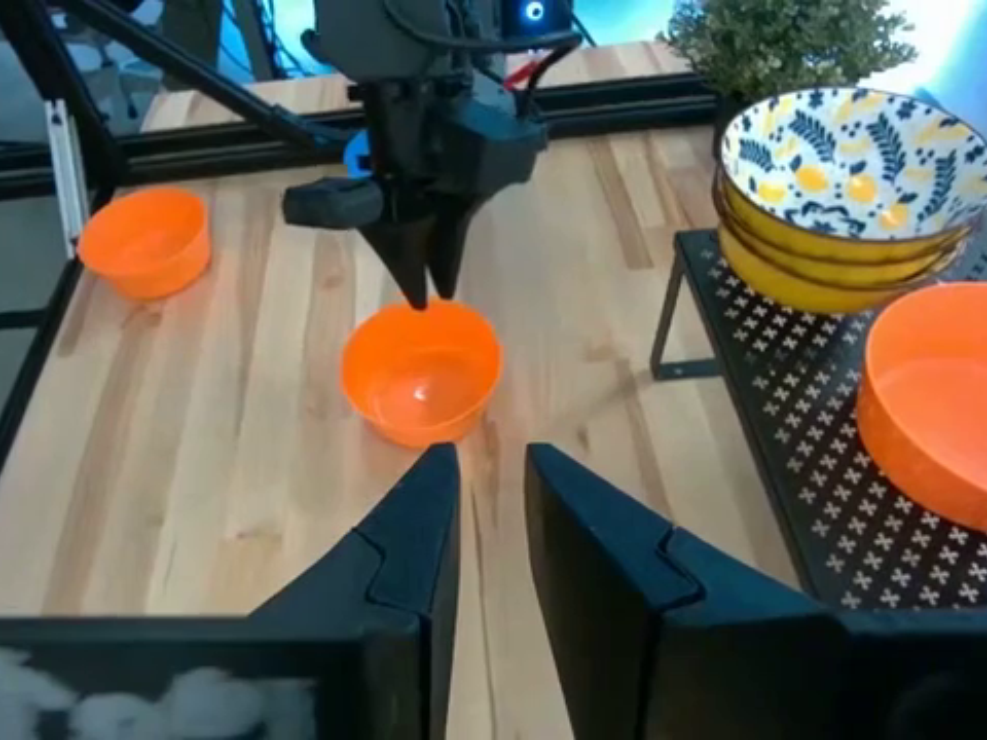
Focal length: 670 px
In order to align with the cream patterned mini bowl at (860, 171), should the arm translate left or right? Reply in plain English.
With respect to the fingers, the cream patterned mini bowl at (860, 171) is located on the right.
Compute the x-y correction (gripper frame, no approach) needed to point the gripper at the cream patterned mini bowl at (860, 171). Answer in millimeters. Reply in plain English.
To line the gripper up with the cream patterned mini bowl at (860, 171) in its own frame, it should move 215 mm right and 29 mm up.
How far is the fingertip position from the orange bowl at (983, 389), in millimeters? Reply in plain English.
Measured at the fingertips, my distance to the orange bowl at (983, 389) is 328 mm.
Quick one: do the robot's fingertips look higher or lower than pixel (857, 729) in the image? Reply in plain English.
In the image, the robot's fingertips appear higher than pixel (857, 729).
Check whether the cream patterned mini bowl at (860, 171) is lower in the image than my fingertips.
No.
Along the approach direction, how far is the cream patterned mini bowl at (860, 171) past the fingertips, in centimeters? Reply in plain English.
Along where the gripper points, the separation between its tips and the cream patterned mini bowl at (860, 171) is 27.8 cm.
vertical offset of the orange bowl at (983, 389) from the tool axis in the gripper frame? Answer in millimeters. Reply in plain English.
For the arm to point straight at the orange bowl at (983, 389), its up/down shift in the end effector's frame is 67 mm down.
